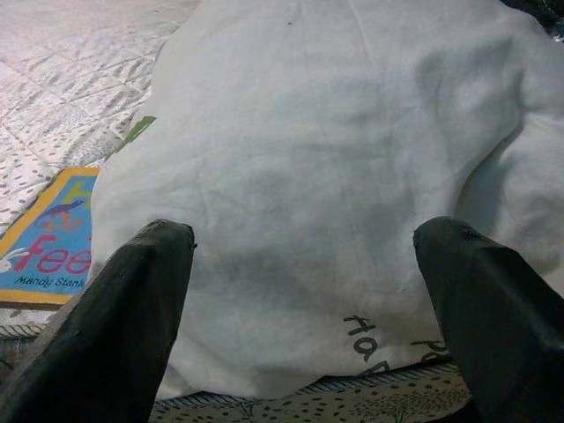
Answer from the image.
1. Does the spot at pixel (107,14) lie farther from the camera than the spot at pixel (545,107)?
Yes.
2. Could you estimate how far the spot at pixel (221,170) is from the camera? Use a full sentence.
From where the picture was taken, the spot at pixel (221,170) is about 19.6 cm away.
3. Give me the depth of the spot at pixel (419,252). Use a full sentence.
The camera sees the spot at pixel (419,252) at a depth of 10.0 cm.
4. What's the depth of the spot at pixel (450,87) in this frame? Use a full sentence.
From the lens, the spot at pixel (450,87) is about 16.8 cm away.
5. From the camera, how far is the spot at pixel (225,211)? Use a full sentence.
Measured from the camera, the spot at pixel (225,211) is 19.4 cm away.
